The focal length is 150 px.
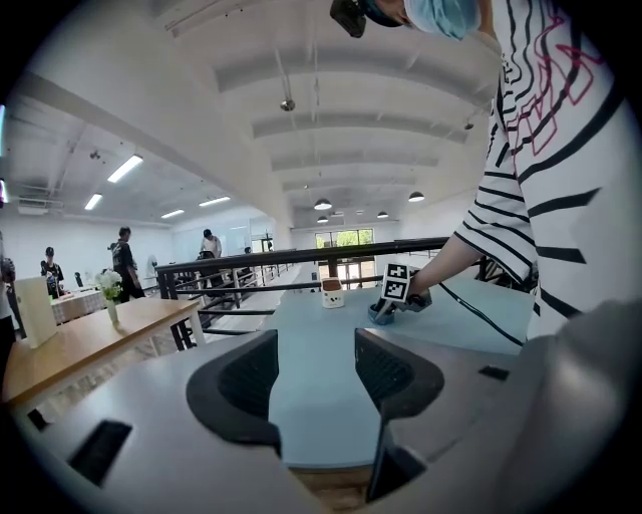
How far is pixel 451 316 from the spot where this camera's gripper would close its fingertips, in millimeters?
600

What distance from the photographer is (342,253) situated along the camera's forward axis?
0.988m

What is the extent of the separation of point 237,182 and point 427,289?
3.182m

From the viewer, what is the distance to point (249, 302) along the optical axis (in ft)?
9.227

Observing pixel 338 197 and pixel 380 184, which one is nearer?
pixel 380 184

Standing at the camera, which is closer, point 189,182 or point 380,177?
point 189,182

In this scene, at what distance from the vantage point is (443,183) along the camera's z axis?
435.6 cm

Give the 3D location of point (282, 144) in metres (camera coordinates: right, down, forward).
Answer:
(-1.047, -3.037, 3.457)

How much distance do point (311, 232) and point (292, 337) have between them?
21.917 ft

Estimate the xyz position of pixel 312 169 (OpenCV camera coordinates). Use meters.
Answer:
(-0.304, -3.008, 4.759)

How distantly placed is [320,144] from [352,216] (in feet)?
11.886

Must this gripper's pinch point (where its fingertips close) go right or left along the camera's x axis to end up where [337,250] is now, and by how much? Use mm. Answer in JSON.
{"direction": "right", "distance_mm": 98}

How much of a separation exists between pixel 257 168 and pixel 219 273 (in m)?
2.764

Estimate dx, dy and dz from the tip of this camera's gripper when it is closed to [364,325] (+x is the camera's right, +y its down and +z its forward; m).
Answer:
(0.143, 0.188, 0.383)

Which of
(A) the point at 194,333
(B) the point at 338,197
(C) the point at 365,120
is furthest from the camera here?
(B) the point at 338,197

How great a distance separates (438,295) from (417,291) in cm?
42.2

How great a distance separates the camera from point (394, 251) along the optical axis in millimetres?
1001

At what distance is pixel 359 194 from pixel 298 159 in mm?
2980

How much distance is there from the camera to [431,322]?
433 mm

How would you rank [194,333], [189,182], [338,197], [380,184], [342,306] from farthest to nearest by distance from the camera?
[338,197], [380,184], [189,182], [194,333], [342,306]

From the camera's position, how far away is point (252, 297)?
3124 mm

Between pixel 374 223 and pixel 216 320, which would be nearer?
pixel 216 320

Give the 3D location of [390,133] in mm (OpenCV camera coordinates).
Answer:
(1856, -3322, 3178)

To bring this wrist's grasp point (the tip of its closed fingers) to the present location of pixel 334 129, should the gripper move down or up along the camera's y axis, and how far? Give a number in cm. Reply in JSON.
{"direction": "up", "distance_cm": 321.6}

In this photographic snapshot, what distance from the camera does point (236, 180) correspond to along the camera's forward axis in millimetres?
2415

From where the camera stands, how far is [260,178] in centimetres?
364.3

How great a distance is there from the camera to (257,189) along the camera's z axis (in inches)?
136.80
